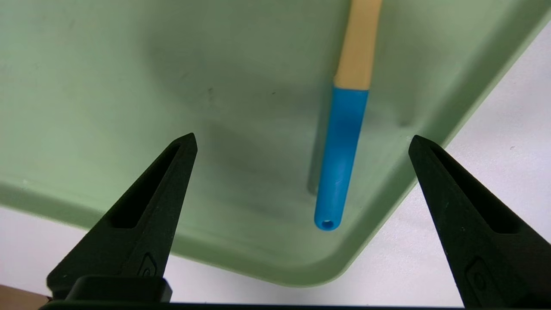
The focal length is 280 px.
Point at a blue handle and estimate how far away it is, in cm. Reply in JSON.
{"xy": [349, 102], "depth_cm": 11.4}
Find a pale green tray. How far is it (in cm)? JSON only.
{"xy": [129, 73], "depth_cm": 13.1}
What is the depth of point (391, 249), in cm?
18.2
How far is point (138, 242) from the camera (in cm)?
6.9
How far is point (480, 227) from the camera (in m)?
0.074
